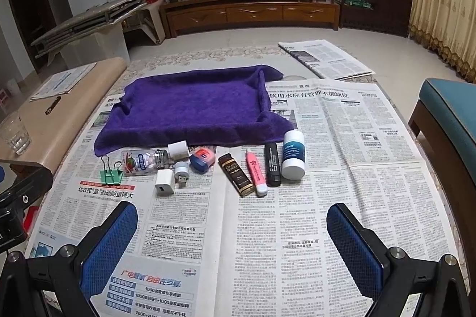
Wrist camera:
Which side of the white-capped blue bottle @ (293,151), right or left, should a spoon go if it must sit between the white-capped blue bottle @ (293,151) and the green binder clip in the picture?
left
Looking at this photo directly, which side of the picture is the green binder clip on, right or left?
left
